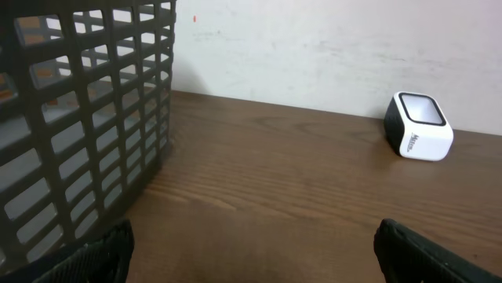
1. Determine how far the end effector tips are from the grey basket @ (118, 79). (in mm)
183mm.
